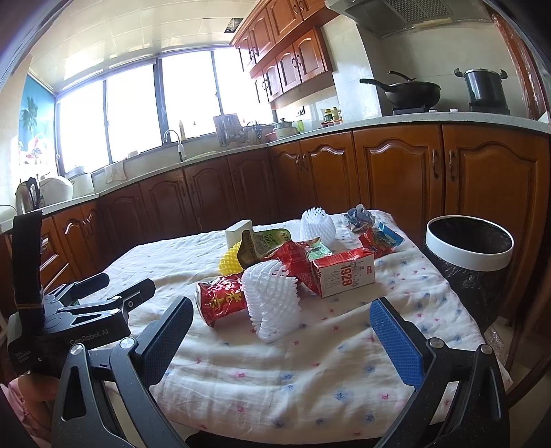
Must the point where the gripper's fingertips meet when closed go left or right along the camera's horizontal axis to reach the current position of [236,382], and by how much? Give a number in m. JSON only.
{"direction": "left", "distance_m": 0.044}

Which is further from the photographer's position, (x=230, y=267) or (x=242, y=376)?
(x=230, y=267)

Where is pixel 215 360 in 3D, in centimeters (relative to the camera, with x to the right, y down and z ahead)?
(-7.1, 13.8, 20.0)

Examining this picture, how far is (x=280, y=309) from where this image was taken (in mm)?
211

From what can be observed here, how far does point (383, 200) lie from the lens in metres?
0.88

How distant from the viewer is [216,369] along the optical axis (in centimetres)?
18.8

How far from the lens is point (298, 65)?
1.26 meters

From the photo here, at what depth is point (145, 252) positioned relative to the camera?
0.57m

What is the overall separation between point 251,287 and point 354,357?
12.6cm

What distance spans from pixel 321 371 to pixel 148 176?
1550 mm

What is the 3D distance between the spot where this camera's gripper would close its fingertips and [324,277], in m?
0.15

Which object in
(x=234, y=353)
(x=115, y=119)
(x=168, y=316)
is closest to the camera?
(x=168, y=316)

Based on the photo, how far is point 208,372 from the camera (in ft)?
0.61

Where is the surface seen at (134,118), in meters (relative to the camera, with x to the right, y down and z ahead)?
(-1.475, -1.201, 1.527)

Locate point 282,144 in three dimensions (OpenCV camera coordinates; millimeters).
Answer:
(19, -656, 1420)

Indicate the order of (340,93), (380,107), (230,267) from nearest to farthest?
(230,267)
(380,107)
(340,93)

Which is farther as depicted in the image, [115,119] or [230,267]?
[115,119]

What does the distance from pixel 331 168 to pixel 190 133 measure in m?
1.47

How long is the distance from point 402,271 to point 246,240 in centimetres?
24.1

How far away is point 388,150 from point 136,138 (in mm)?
2152

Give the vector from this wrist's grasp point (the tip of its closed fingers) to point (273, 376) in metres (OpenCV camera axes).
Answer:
(-0.007, 0.098, 0.044)

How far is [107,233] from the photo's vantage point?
119.0 centimetres

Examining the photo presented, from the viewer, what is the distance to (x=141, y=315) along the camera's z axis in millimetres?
294

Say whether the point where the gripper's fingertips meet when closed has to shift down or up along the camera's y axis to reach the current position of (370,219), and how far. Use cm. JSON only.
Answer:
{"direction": "up", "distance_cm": 7.6}

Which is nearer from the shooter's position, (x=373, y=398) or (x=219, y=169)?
(x=373, y=398)

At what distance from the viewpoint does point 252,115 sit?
6.685 feet
